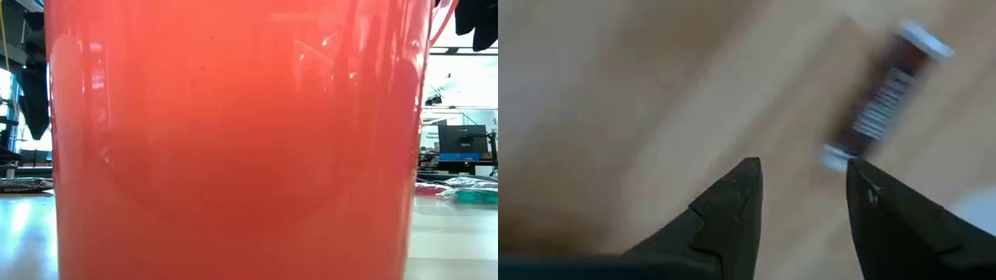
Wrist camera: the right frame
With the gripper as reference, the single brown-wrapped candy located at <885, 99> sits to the right.
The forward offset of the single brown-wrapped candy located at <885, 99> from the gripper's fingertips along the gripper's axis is 9.4 centimetres.
